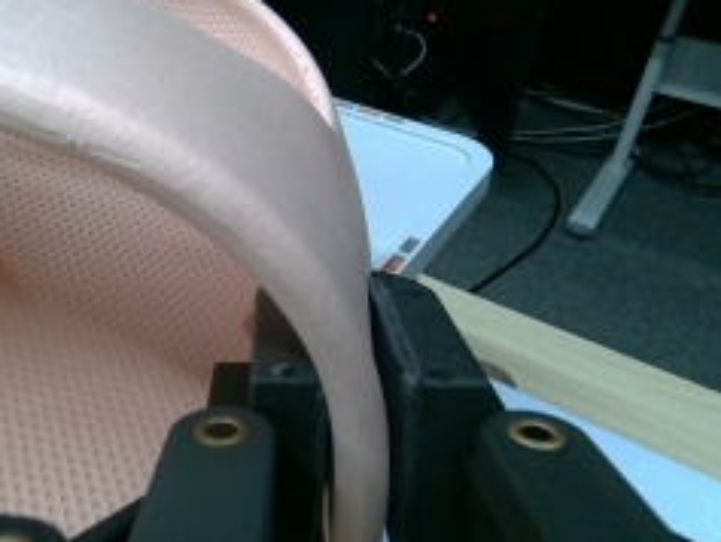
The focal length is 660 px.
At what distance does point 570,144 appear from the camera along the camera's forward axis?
2.099 metres

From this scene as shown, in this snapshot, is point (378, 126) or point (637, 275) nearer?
point (378, 126)

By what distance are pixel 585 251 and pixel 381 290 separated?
167.6 centimetres

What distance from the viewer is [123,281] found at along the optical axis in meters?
0.173

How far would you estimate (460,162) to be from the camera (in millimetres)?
291

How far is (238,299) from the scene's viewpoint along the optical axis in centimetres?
16.6

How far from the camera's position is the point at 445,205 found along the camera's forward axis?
0.860 feet

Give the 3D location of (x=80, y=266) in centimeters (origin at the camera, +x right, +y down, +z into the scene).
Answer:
(-7.7, -0.1, 17.3)

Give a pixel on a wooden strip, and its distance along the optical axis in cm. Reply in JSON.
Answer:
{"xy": [695, 415], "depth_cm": 45.3}

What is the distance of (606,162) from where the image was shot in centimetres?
195.8

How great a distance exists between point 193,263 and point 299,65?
6.0cm

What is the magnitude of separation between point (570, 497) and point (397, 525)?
0.025m

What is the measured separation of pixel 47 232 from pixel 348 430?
5.04 inches

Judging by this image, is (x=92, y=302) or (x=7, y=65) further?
(x=92, y=302)

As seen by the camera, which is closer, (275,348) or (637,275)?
(275,348)

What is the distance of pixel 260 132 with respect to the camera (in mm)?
86

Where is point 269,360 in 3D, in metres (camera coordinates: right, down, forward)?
(-0.011, 0.011, 0.080)

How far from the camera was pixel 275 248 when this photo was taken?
0.074 m
